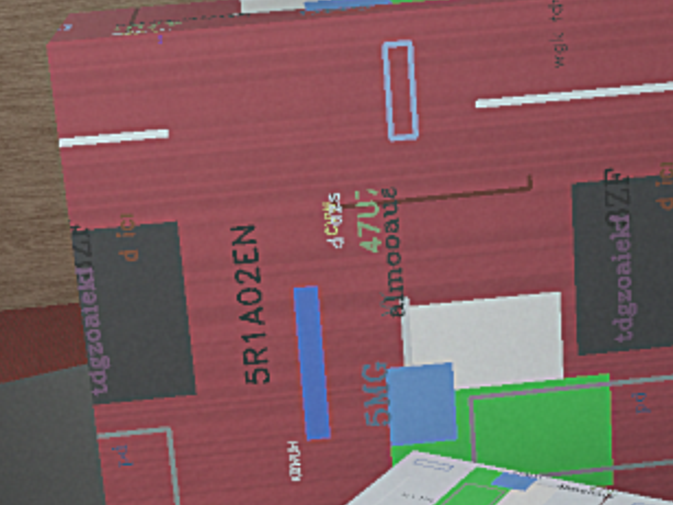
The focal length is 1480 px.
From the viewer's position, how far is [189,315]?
0.435m

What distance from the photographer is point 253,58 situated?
0.414 metres

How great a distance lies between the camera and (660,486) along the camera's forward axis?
1.520 ft

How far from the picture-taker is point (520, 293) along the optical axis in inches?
17.36

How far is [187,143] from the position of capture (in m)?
0.420

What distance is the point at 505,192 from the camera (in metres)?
0.431

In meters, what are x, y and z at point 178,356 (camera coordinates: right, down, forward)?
(-0.047, 0.031, 0.439)

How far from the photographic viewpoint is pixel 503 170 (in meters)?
0.429

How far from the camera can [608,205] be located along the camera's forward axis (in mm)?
435

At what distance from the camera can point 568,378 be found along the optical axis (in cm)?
45.0
